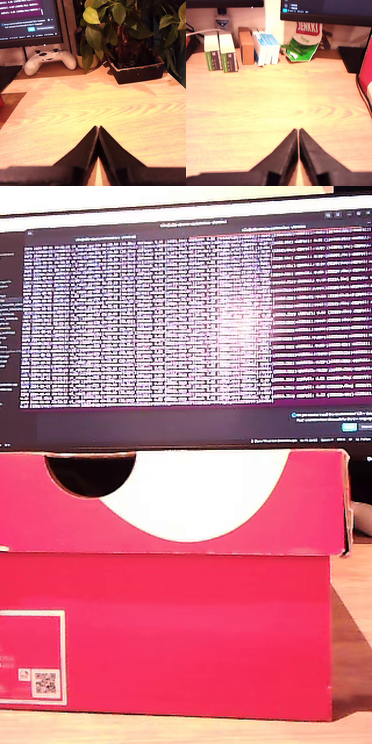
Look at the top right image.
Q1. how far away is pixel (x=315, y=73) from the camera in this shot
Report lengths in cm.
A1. Roughly 46.6 cm

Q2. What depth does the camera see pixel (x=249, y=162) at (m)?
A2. Roughly 0.248 m

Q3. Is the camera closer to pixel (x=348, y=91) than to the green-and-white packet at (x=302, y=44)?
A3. Yes

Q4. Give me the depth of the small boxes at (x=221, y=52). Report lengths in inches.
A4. Roughly 16.7 in

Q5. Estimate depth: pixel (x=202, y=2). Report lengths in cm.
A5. Roughly 44.3 cm

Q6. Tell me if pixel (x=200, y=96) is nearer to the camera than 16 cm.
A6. No

